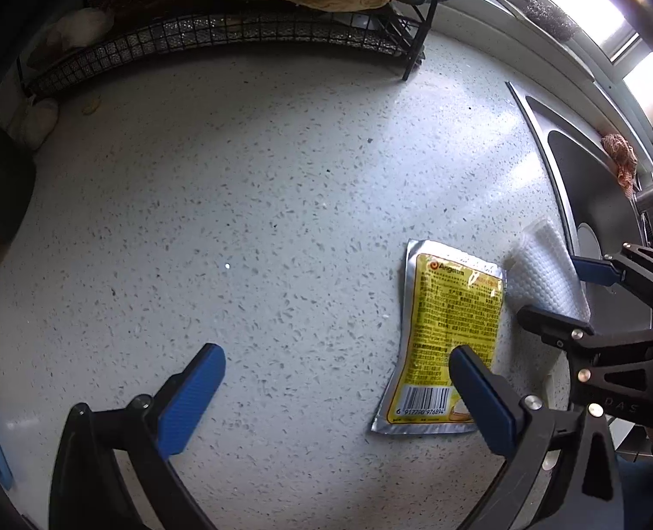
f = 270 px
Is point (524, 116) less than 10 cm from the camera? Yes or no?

No

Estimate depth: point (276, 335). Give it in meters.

0.110 m

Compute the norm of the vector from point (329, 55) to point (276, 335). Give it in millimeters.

195 mm

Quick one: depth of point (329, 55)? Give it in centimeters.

15.1 cm

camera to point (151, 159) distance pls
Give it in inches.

4.6 in

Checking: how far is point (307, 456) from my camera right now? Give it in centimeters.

9.7 cm

